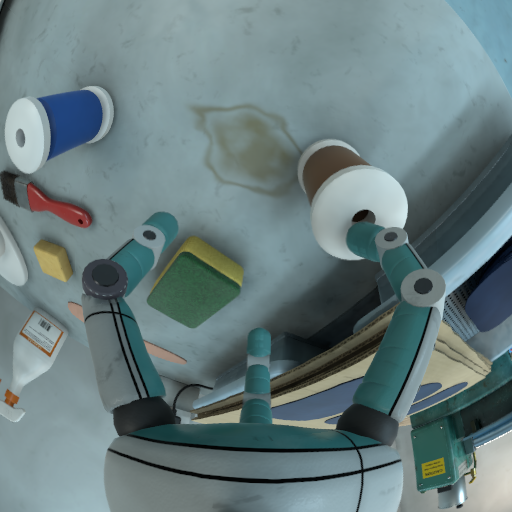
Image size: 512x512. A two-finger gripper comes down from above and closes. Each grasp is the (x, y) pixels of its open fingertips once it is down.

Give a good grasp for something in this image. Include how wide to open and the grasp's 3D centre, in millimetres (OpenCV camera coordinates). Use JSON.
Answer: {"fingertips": [[175, 243], [242, 285]], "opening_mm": 78, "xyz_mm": [-44, 9, 216]}

